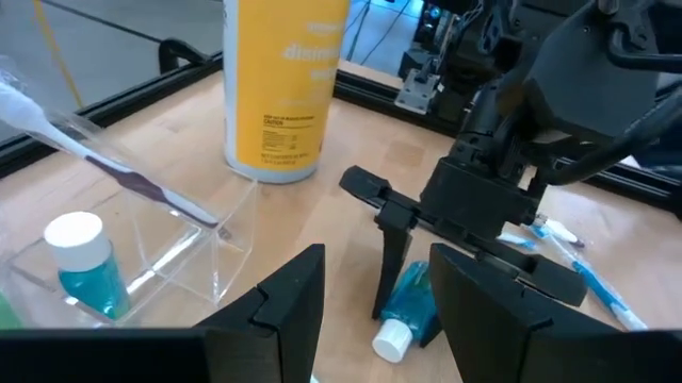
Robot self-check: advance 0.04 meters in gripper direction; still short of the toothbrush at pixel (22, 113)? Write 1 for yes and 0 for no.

1

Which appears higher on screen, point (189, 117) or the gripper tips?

point (189, 117)

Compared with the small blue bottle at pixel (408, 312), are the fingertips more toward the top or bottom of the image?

top

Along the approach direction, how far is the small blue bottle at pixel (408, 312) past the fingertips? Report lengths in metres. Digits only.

0.111

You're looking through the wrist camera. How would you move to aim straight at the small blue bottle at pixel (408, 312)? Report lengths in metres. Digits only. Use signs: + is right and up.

+0.037, -0.111

